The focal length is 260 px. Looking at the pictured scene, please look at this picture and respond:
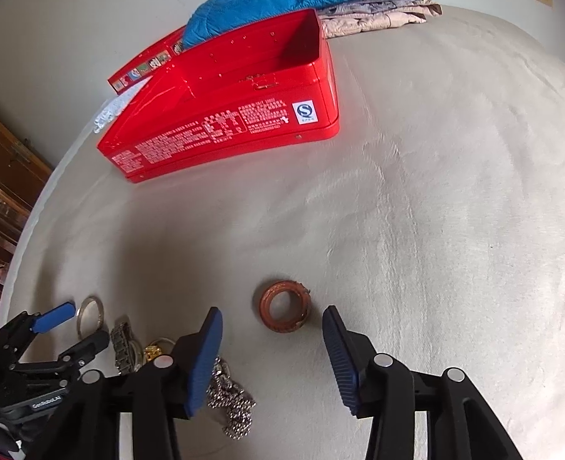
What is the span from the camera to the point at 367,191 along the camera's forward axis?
0.161m

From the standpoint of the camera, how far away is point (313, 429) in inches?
3.93

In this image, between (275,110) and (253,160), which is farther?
(253,160)

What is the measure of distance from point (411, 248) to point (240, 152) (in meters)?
0.161

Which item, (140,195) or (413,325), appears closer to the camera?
(413,325)

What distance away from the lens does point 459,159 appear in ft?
0.491

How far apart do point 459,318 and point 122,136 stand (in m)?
0.301

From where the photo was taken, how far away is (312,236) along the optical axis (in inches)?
6.18

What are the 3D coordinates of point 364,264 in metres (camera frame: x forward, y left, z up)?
(0.138, -0.046, -0.019)

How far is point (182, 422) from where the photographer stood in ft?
0.384

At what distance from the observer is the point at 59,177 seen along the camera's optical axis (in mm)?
488

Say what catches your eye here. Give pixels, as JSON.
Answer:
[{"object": "brown-orange ring bracelet", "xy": [284, 304]}]

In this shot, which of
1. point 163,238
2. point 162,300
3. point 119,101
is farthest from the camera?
point 119,101

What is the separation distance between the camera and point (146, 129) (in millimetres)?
197

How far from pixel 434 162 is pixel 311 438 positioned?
18.9 cm

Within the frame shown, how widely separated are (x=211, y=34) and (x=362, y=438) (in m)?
0.582

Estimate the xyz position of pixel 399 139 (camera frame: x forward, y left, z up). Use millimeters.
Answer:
(175, -91, 71)

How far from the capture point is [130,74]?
479 millimetres
